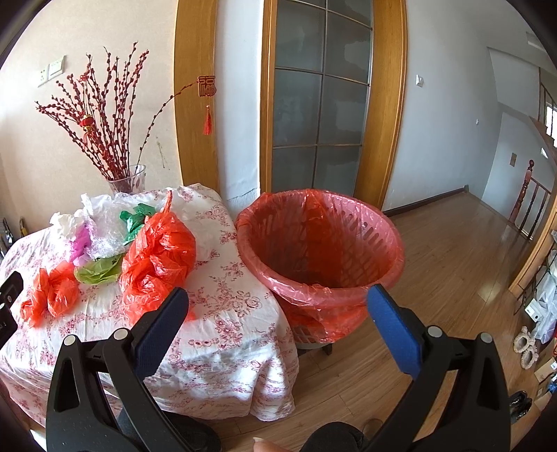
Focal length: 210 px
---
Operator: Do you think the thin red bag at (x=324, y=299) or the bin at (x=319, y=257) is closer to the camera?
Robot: the thin red bag
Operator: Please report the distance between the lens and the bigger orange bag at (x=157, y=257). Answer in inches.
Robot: around 8.6 in
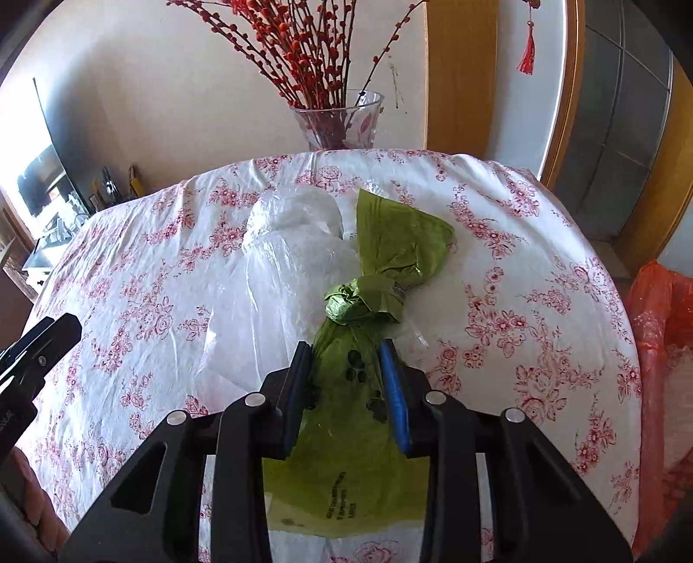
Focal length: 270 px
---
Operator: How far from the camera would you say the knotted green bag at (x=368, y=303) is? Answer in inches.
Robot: around 4.7 in
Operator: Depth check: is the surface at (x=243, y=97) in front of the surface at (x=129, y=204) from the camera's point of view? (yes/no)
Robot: no
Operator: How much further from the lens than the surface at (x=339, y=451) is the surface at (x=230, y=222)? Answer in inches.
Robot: around 4.7 in
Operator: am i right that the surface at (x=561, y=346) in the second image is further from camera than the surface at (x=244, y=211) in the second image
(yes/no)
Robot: no
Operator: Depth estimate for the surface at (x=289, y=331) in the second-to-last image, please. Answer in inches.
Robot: around 9.8 in
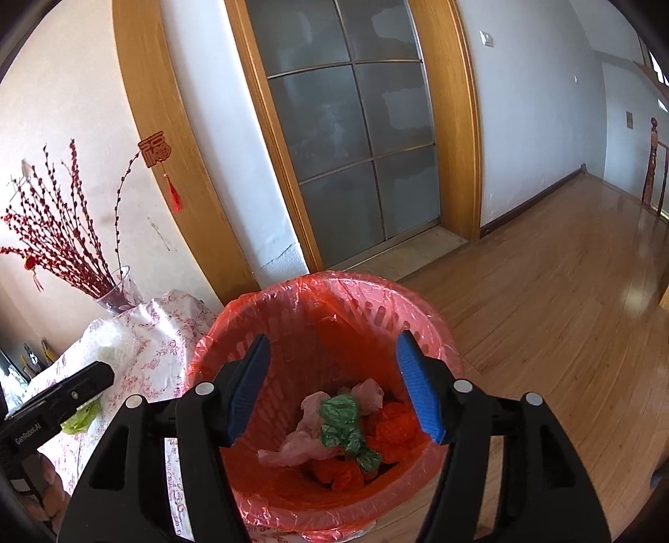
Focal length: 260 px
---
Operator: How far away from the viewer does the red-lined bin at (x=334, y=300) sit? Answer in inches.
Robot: around 12.8 in
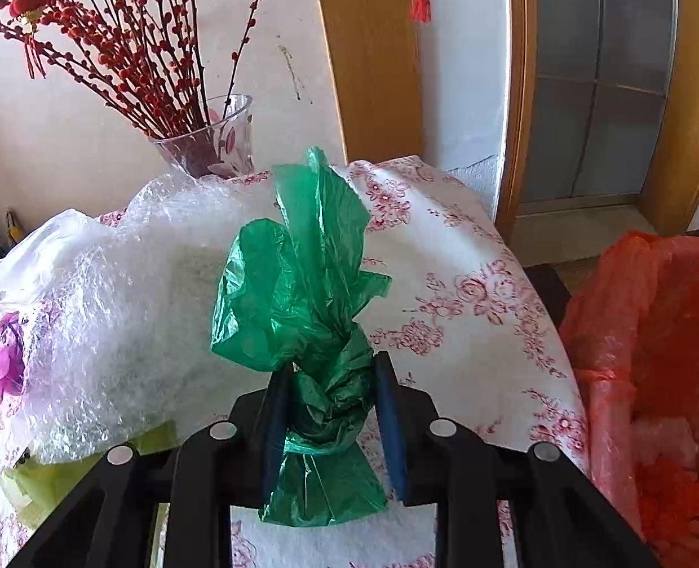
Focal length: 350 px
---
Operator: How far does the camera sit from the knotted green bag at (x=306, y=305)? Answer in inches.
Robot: around 4.3 in
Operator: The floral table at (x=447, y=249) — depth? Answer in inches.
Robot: around 7.8 in
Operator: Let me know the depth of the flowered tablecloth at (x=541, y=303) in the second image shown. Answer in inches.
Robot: around 5.3 in
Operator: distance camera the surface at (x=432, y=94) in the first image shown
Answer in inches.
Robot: around 46.8 in
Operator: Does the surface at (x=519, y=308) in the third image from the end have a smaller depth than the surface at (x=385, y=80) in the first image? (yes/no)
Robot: yes
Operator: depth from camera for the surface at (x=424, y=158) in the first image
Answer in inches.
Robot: around 61.4 in
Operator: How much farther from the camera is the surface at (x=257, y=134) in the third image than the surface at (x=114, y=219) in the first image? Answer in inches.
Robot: 16.1 in
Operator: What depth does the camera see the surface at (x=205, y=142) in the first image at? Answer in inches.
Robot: around 31.5 in
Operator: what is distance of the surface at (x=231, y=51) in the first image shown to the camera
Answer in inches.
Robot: around 25.0 in
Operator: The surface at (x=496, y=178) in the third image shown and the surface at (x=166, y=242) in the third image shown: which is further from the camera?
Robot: the surface at (x=496, y=178) in the third image shown
